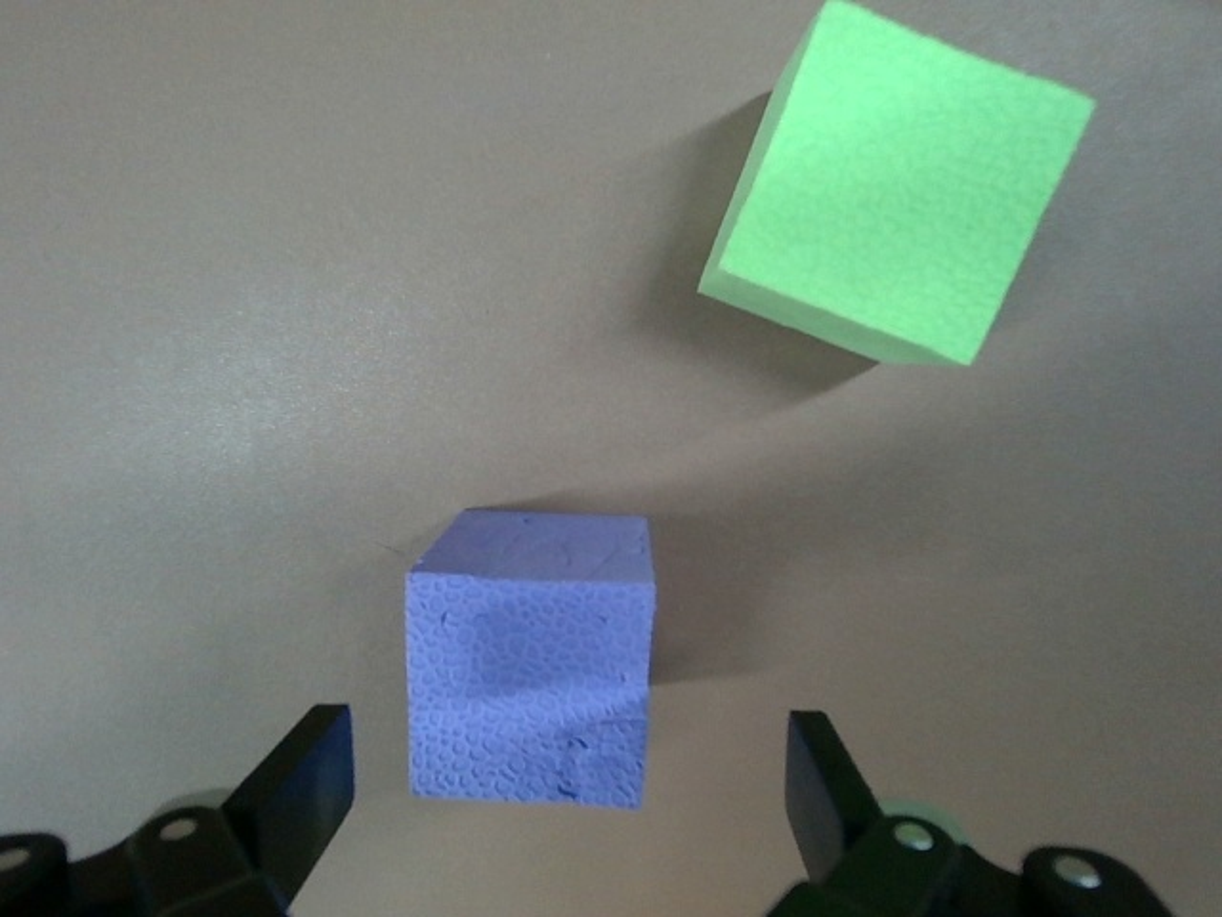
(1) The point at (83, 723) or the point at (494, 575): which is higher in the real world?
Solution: The point at (494, 575).
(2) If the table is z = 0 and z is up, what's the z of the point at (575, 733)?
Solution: 0.062 m.
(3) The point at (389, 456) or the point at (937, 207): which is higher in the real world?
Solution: The point at (937, 207).
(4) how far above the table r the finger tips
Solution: 0.077 m.
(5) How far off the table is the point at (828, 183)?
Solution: 0.058 m.
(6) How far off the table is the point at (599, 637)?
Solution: 0.061 m.
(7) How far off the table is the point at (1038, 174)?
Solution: 0.058 m.
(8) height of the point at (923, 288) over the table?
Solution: 0.058 m.
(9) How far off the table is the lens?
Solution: 0.225 m.
